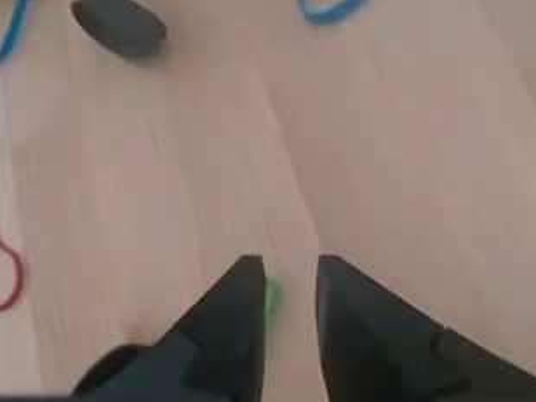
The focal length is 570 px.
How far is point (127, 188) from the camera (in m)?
0.266
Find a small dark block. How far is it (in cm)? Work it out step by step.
Location: (117, 20)
Edge pixels: (103, 45), (133, 1)
Apparent span = sqrt((133 - 103)^2 + (45 - 1)^2) = 53 px
Real span ≈ 2.7 cm
Depth = focal length * real span / apparent span = 570 * 2.7 / 53 = 29.0 cm
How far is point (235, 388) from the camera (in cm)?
6.4
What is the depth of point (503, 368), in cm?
6.5
